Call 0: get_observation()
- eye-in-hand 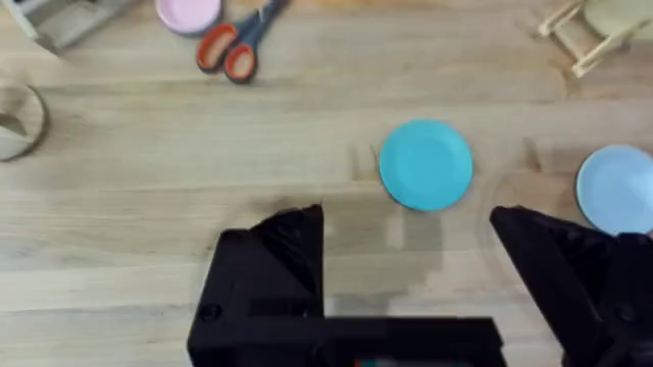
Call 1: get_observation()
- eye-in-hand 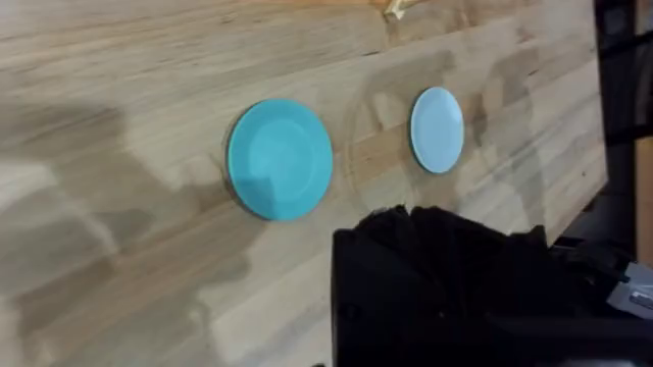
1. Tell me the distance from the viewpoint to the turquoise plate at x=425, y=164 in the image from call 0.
Maybe 46.0 cm.
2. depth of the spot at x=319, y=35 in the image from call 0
48.3 cm from the camera.
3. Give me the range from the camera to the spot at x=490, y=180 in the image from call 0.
Estimated at 46.3 cm.
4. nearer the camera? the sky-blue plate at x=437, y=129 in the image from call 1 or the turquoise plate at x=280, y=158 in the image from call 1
The turquoise plate, I think.
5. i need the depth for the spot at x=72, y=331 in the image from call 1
I'd say 26.1 cm.
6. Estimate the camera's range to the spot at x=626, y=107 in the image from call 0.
It's roughly 47.8 cm from the lens.
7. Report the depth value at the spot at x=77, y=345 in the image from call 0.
Maybe 43.0 cm.
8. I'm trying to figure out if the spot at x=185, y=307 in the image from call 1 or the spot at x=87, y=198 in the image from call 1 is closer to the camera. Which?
The spot at x=87, y=198 in the image from call 1 is in front.
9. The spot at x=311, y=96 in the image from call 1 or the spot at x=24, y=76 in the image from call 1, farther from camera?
The more distant is the spot at x=311, y=96 in the image from call 1.
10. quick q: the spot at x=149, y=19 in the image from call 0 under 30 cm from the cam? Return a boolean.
false
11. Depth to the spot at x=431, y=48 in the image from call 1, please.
About 49.7 cm.
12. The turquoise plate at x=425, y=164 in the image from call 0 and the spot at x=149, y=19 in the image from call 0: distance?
Roughly 40.1 cm in a straight line.
